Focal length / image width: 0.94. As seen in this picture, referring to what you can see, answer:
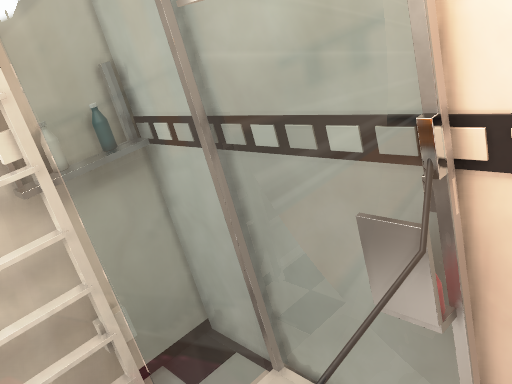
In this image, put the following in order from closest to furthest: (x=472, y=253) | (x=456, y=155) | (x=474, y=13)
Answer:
(x=474, y=13)
(x=456, y=155)
(x=472, y=253)

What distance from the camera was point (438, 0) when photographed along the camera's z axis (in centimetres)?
103.1

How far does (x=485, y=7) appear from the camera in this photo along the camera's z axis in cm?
96.9

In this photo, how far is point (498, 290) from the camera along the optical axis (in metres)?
1.24

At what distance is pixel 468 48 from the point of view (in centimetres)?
102.9

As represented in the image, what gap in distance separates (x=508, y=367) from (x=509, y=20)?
0.94m

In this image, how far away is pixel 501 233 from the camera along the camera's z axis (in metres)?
1.17

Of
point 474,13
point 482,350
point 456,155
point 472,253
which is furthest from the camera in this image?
point 482,350

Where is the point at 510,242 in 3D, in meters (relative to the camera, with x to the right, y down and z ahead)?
(0.617, 0.122, 1.158)

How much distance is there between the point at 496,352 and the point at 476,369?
7.4 cm

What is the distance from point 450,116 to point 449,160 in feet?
0.34

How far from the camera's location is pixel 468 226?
122.5cm

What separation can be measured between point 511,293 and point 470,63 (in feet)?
1.96

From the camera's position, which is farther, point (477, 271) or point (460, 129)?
point (477, 271)

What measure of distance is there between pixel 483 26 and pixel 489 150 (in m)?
0.28

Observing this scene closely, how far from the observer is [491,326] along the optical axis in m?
1.31

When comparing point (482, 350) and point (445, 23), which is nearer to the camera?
point (445, 23)

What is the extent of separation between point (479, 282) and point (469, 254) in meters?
0.09

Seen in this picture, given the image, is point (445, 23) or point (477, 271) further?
point (477, 271)

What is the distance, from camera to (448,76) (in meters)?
1.09

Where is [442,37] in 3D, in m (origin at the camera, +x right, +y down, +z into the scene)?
(0.414, -0.343, 1.060)

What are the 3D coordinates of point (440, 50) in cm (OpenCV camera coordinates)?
(39.9, -30.6, 103.1)

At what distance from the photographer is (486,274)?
1249mm
